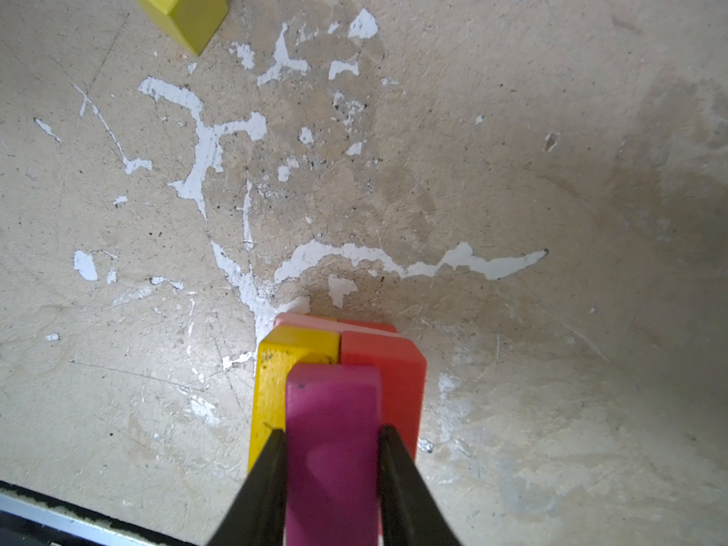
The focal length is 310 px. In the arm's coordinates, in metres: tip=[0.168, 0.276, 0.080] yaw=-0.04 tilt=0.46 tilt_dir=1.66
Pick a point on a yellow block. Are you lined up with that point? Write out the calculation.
Yellow block: pixel (291, 346)
Where the gripper would land: (325, 447)
Error right in the image ≈ -0.012 m
Error up in the image ≈ 0.026 m
Image right, in the arm's axes = (cos(yaw), sin(yaw)) = (cos(-0.04), sin(-0.04)) = (0.999, -0.040)
Image up, in the arm's axes = (-sin(yaw), cos(yaw)) = (0.040, 0.999)
Move = error right × image right + error up × image up = -0.012 × (0.999, -0.040) + 0.026 × (0.040, 0.999) = (-0.011, 0.026) m
New position = tip + move = (0.168, 0.276) + (-0.011, 0.026) = (0.157, 0.302) m
Length of the move = √((-0.011)² + 0.026²) = 0.028 m
Lined up (within 0.02 m)? 0.028 ≥ 0.02, so no
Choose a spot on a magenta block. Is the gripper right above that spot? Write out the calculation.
Magenta block: pixel (334, 395)
Where the gripper would land: (325, 447)
Error right in the image ≈ 0.003 m
Error up in the image ≈ 0.017 m
Image right, in the arm's axes = (cos(yaw), sin(yaw)) = (cos(-0.04), sin(-0.04)) = (0.999, -0.040)
Image up, in the arm's axes = (-sin(yaw), cos(yaw)) = (0.040, 0.999)
Move = error right × image right + error up × image up = 0.003 × (0.999, -0.040) + 0.017 × (0.040, 0.999) = (0.004, 0.017) m
New position = tip + move = (0.168, 0.276) + (0.004, 0.017) = (0.172, 0.293) m
Length of the move = √(0.004² + 0.017²) = 0.017 m
Lined up (within 0.02 m)? 0.017 < 0.02, so yes
